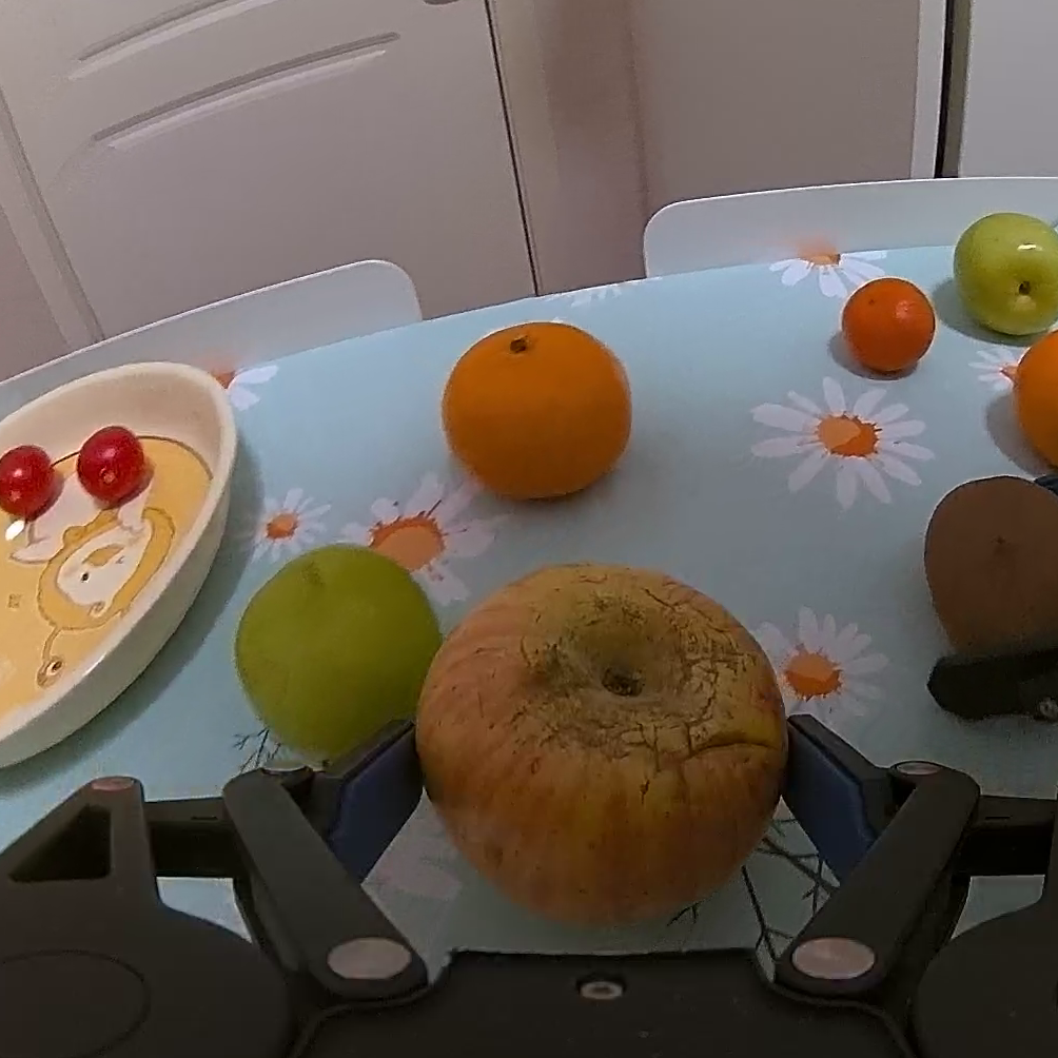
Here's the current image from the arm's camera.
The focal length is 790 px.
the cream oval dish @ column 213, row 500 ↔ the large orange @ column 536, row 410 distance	4.1 inches.
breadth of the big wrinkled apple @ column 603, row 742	2.5 inches.
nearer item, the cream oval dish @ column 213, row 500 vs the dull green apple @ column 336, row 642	The dull green apple.
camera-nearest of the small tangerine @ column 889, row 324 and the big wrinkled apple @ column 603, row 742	The big wrinkled apple.
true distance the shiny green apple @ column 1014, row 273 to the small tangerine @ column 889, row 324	2.6 inches.
